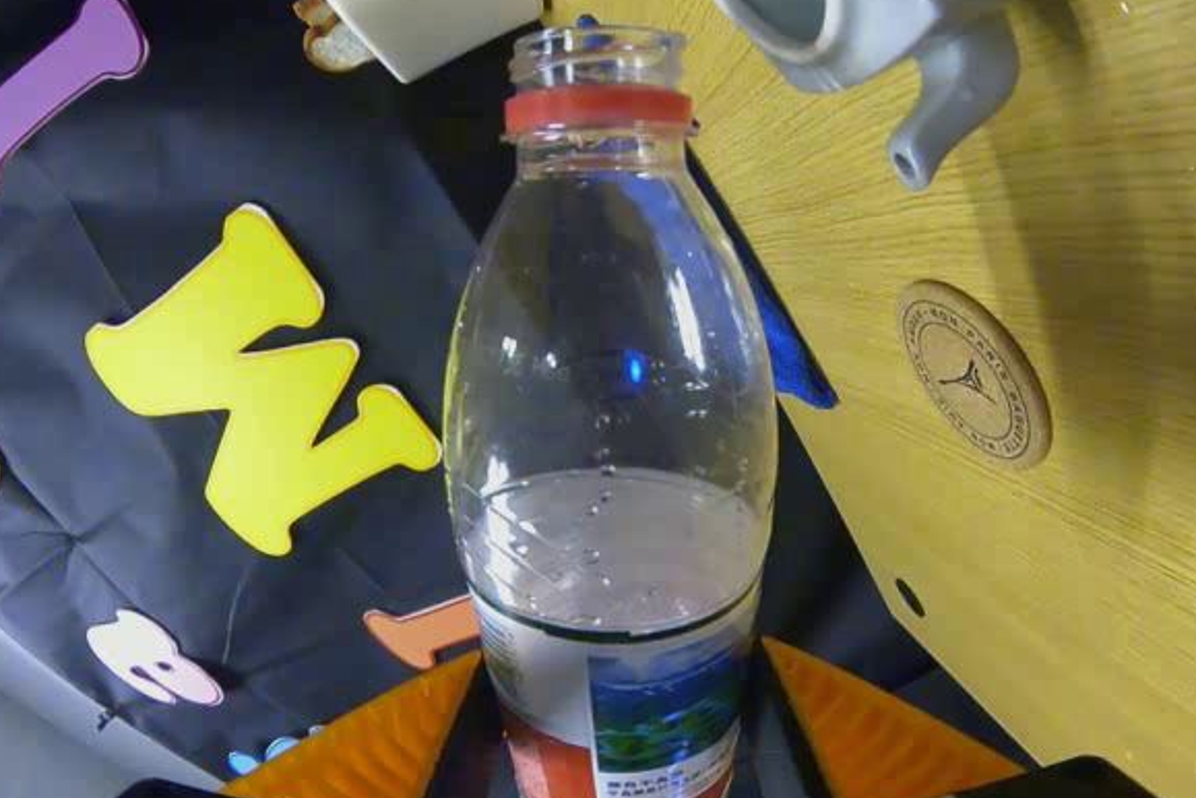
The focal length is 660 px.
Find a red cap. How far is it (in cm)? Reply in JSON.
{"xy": [600, 104], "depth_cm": 9.0}
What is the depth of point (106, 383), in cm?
57.9
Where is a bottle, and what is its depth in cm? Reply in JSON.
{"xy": [608, 441], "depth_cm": 9.3}
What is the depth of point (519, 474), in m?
0.096
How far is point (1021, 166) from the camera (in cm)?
15.7
